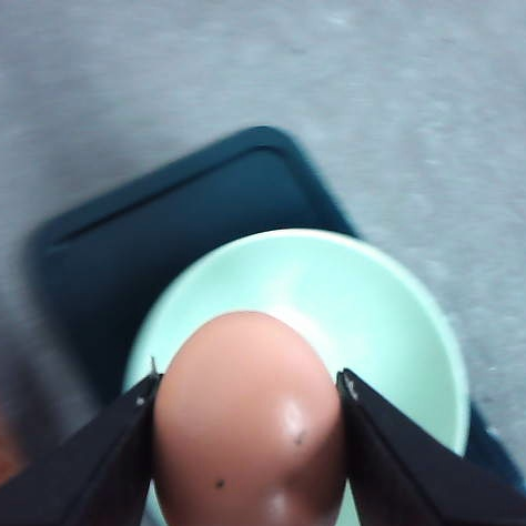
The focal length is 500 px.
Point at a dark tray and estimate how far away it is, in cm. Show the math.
Pixel: (161, 233)
Edges: (57, 326), (306, 160)
Size in pixels = √((306 - 57)² + (326 - 160)²) = 299 px
True size ≈ 16.6 cm
Depth = focal length × true size / size in pixels = 500 × 16.6 / 299 = 27.8 cm
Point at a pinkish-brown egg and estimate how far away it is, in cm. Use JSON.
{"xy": [251, 433], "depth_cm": 9.5}
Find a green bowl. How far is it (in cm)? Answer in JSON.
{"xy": [384, 311], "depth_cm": 23.9}
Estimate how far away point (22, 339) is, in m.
0.251
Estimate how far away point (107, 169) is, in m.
0.287
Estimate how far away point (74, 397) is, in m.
0.245
